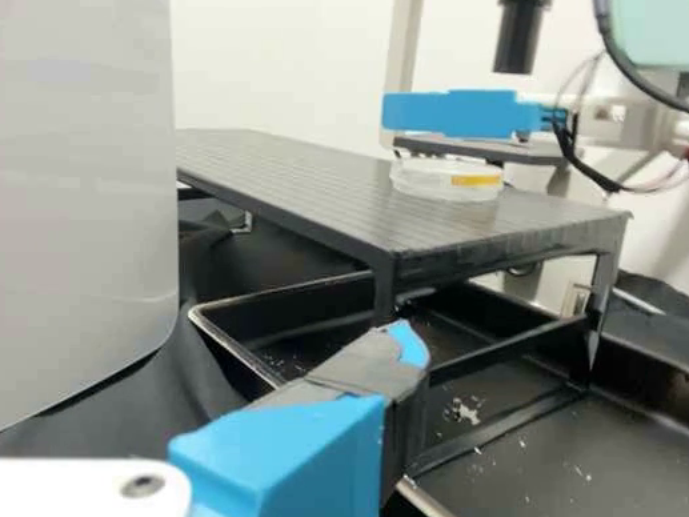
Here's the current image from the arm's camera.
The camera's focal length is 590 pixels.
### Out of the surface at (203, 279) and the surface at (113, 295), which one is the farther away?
The more distant is the surface at (203, 279).

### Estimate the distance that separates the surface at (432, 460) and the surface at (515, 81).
That's roughly 27.7 in.

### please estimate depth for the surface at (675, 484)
The camera is 15.5 in from the surface at (675, 484).

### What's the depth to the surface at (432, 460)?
The surface at (432, 460) sits about 15.4 in away.

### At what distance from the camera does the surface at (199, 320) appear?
It's roughly 18.7 in from the lens.

